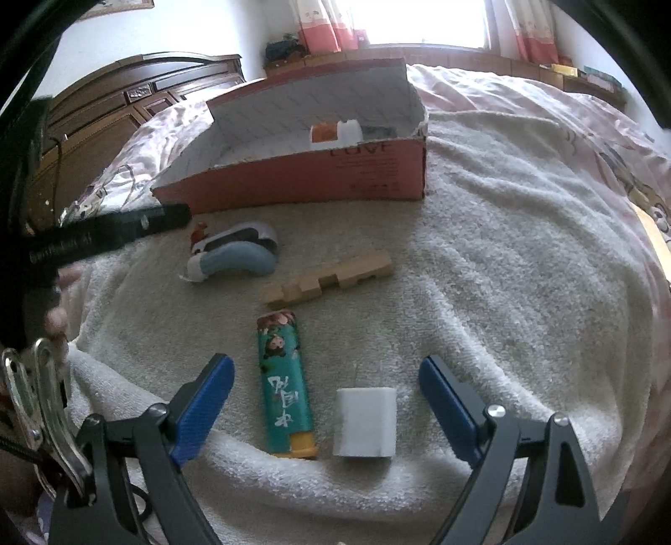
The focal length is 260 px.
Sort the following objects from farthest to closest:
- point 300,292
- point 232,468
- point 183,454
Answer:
point 300,292
point 232,468
point 183,454

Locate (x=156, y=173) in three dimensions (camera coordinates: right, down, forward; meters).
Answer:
(-0.425, -0.288, 0.499)

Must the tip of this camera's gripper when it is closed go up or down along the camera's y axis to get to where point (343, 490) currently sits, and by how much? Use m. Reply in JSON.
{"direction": "down", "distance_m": 0.043}

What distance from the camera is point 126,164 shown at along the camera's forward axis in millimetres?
453

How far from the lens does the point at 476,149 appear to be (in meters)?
0.203

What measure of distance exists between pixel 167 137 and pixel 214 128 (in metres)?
0.428

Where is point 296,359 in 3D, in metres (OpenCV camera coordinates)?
(-0.014, 0.036, 0.125)

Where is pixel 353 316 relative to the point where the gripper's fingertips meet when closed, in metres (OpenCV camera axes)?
(0.015, -0.020, 0.010)

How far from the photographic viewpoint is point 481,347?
110 mm

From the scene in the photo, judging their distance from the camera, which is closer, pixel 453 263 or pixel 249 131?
pixel 453 263

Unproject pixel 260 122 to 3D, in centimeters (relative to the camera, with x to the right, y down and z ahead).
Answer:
(-8.9, -22.9, 29.6)

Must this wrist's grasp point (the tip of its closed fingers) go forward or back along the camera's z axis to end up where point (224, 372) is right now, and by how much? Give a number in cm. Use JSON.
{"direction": "back", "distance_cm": 2.7}

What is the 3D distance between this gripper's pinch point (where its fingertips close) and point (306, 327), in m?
0.023

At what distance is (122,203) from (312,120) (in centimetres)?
44.0

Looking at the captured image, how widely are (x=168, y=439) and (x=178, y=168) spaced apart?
1.009 ft

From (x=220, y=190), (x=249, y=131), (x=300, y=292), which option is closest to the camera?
(x=300, y=292)

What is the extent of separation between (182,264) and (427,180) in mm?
225

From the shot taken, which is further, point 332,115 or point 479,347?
point 332,115

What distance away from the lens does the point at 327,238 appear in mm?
177

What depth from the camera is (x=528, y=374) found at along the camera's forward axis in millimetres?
95

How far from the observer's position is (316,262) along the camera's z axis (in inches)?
6.57

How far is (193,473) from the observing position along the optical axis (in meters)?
0.086

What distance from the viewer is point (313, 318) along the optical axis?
14.5 centimetres

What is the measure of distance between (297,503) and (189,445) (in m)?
0.050

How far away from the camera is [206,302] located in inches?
6.78

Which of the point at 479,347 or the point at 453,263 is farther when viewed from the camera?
the point at 453,263

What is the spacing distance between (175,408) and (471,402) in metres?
0.101
